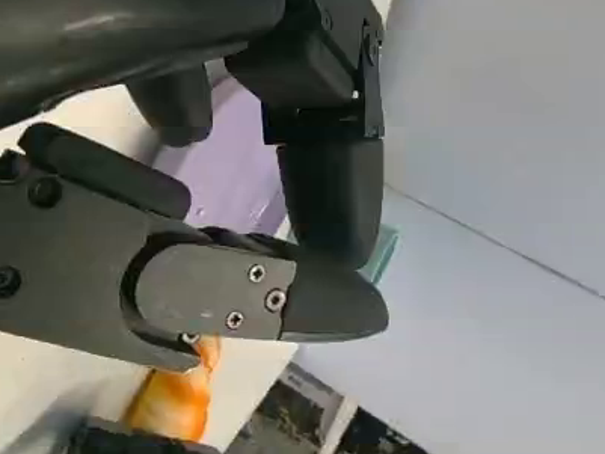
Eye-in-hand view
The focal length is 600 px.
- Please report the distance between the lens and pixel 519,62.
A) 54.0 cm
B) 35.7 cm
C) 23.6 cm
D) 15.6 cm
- A
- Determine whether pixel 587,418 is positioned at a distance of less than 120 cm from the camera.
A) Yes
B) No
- A
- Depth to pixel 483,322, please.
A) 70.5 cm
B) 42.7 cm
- A
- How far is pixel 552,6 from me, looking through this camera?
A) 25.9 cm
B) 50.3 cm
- B
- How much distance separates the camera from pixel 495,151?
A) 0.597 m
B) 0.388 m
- A
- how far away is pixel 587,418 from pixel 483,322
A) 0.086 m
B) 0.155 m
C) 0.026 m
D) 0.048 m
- B
